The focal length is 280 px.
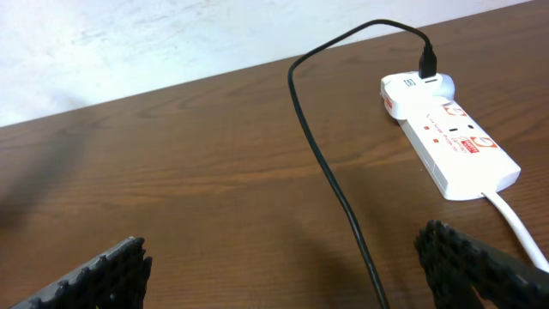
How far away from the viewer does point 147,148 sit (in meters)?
0.457

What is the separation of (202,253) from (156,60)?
469 mm

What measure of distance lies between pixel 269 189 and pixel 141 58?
1.493 feet

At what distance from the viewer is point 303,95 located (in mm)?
460

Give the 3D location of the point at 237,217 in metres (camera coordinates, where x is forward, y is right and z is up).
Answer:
(0.304, -0.038, -0.070)

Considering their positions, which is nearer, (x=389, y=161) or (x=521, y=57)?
(x=389, y=161)

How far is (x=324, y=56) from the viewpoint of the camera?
0.553 meters

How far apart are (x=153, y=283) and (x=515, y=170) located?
34.5 cm

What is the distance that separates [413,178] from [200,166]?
0.266 m

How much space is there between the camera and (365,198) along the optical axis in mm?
281

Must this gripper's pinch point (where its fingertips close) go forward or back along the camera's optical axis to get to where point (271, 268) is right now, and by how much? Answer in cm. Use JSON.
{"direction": "forward", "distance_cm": 15.6}

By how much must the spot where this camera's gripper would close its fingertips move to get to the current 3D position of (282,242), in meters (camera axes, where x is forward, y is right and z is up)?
(0.173, 0.011, -0.051)

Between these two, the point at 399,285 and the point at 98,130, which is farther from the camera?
the point at 98,130

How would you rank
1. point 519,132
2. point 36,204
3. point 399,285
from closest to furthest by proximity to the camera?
point 399,285
point 519,132
point 36,204

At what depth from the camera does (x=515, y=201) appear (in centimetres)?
24.0

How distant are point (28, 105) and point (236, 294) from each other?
2.460 feet

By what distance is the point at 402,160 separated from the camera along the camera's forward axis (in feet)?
1.001

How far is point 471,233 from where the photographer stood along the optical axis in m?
0.226

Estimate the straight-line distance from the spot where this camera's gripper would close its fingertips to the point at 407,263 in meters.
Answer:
0.176

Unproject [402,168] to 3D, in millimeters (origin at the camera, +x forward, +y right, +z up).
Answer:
(297, 140, -17)

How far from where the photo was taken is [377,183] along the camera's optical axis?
291 millimetres

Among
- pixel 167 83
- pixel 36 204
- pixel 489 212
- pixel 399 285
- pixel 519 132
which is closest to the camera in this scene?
pixel 399 285

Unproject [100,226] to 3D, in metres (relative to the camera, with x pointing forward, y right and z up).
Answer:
(0.347, -0.215, -0.092)

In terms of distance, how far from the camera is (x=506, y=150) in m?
0.281

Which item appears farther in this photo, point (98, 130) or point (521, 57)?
point (98, 130)

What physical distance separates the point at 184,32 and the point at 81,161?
0.312 meters

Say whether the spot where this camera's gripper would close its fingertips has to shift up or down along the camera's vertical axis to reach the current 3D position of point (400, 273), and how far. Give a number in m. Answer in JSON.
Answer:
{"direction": "down", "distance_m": 0.060}
